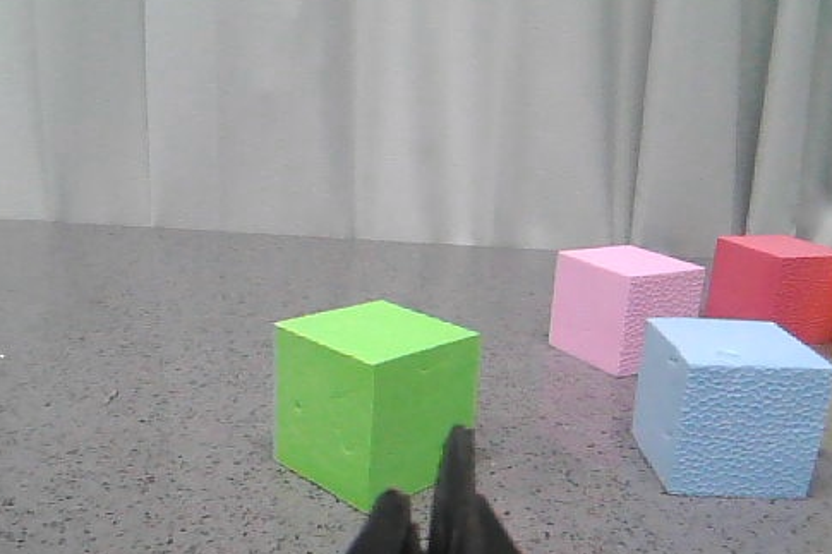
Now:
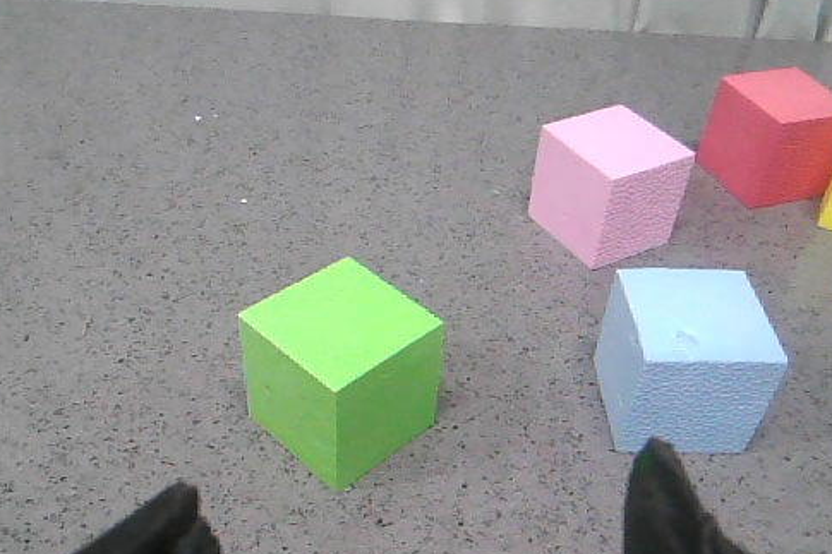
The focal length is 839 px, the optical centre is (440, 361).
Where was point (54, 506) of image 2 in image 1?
[55, 516]
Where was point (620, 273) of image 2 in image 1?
[651, 320]
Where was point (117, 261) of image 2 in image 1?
[147, 361]
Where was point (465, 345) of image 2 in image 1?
[497, 420]
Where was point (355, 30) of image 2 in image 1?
[378, 246]
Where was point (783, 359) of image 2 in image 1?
[831, 368]
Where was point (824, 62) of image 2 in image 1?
hidden
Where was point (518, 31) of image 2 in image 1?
[525, 250]
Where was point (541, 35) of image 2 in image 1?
[545, 252]
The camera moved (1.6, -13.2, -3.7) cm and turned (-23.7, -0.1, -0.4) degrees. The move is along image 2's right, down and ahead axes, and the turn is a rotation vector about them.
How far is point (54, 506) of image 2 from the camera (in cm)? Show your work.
Match in image 1: (55, 516)
Lens distortion: small
Corrected for the turn = (55, 516) rotated by (23.7, 0.1, 0.4) degrees = (53, 161)
Disparity in y = 161 - 506 = -345 px
Pixels from centre = 161 - 361 = -200 px
Depth = (focal length * move down - pixels from centre * move ahead) / disparity = (839 * (-13.2) - (-200) * (-3.7)) / (-345) = (-11074.8 - 740) / (-345) = -11814.8 / (-345) = 34.2 cm
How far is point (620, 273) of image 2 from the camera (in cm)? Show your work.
Match in image 1: (651, 320)
Lens distortion: small
Corrected for the turn = (651, 320) rotated by (23.7, 0.1, 0.4) degrees = (679, -56)
Disparity in y = -56 - 273 = -329 px
Pixels from centre = -56 - 361 = -417 px
Depth = (focal length * move down - pixels from centre * move ahead) / disparity = (839 * (-13.2) - (-417) * (-3.7)) / (-329) = (-11074.8 - 1542.9) / (-329) = -12617.7 / (-329) = 38.4 cm
